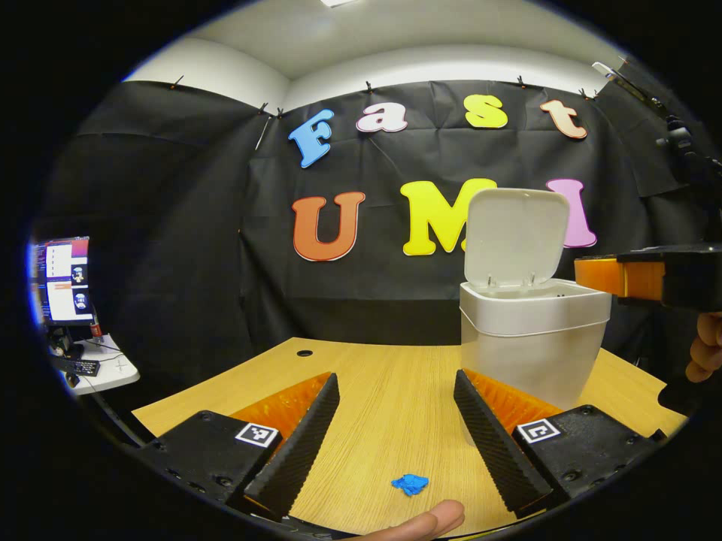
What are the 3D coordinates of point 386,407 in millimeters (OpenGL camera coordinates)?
(39, -299, -391)

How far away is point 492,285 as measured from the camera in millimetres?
361

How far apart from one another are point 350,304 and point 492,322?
0.631m

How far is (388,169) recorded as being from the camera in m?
0.809

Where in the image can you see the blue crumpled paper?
[410, 483]

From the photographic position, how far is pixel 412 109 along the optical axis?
79.3 centimetres

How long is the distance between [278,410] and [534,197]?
0.413m

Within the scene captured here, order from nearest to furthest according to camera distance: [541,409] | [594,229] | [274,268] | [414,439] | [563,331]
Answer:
[541,409]
[563,331]
[414,439]
[594,229]
[274,268]

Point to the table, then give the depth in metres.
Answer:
[386, 376], 0.525 metres

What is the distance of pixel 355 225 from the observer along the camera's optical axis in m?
0.833

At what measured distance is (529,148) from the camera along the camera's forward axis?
2.052 feet

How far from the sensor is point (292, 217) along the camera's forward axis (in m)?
0.926

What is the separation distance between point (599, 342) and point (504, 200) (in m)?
0.265

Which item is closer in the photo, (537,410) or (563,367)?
(537,410)

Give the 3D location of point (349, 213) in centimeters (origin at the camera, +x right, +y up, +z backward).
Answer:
(-4.6, 23.1, -84.3)

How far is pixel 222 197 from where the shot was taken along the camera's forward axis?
2.896 ft

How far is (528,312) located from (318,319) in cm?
75.3

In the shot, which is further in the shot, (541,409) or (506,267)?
(506,267)

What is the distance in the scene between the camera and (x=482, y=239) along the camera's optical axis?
13.15 inches
